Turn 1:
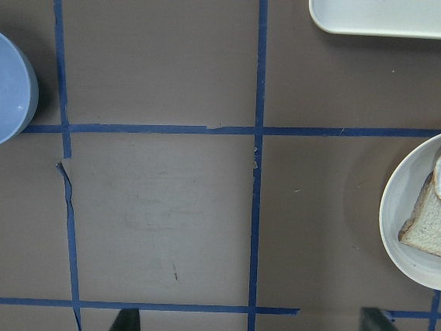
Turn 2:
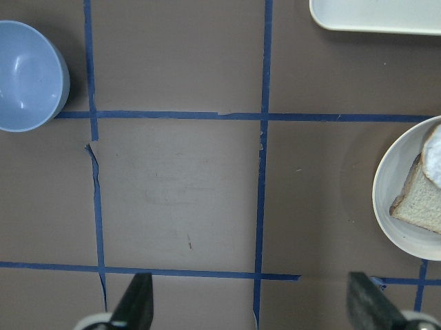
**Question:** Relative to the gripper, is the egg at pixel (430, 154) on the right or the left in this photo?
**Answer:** Right.

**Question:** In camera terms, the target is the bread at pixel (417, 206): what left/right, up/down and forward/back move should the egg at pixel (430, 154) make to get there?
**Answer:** Left by 0.006 metres, down by 0.070 metres, forward by 0.019 metres.

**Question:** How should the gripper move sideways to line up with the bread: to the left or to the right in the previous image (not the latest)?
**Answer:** Right.

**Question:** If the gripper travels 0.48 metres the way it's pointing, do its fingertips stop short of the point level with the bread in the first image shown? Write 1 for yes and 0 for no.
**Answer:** 0

